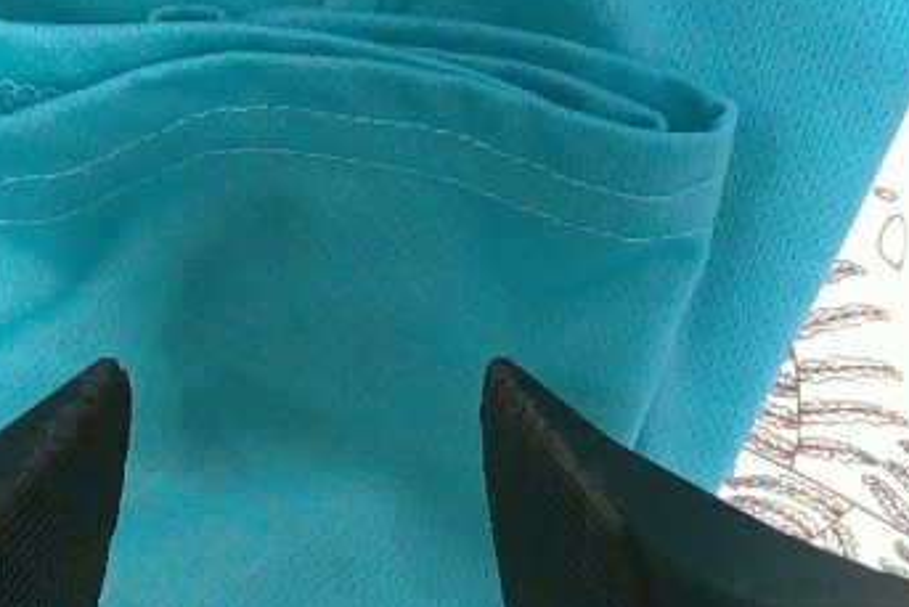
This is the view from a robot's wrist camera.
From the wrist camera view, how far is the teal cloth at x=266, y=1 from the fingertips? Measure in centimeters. 5.6 centimeters.
